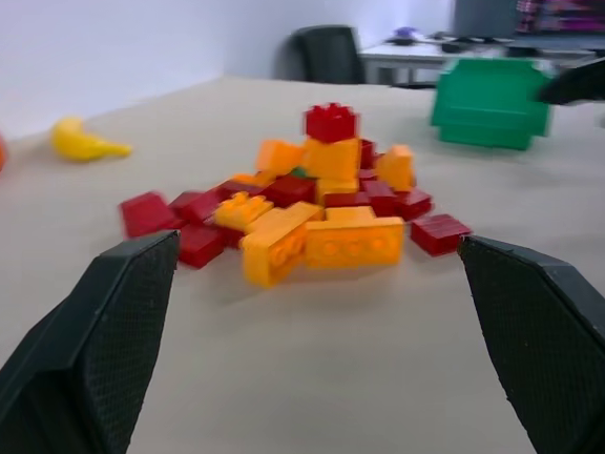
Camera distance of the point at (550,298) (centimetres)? 7.1 centimetres
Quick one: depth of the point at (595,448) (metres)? 0.063 metres
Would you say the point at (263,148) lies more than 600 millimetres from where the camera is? No
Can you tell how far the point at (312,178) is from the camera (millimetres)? 315 millimetres
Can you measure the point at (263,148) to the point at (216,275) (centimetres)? 12.3 centimetres
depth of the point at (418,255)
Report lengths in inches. 11.2 inches
